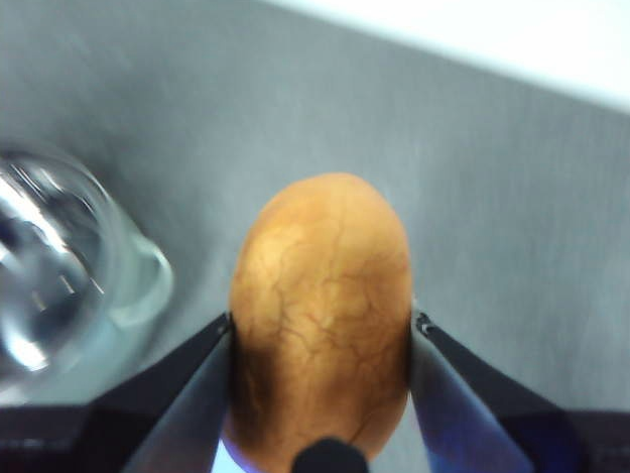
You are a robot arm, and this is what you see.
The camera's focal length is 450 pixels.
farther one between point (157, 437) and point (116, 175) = point (116, 175)
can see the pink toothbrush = no
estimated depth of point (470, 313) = 20.4 inches
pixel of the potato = (320, 316)
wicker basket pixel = wicker basket not found
